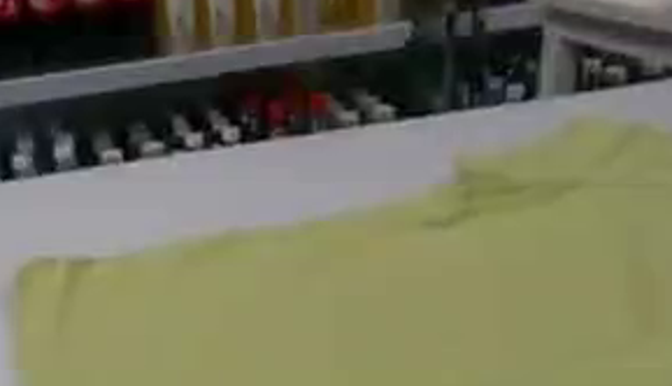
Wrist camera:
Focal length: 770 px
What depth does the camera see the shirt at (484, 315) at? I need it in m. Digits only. 0.377
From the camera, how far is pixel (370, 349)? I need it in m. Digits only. 0.351
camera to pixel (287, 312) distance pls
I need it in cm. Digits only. 37.9
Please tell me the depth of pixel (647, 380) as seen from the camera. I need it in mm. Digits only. 317
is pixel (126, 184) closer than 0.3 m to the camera No.
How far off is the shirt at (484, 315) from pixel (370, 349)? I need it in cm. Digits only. 6.1
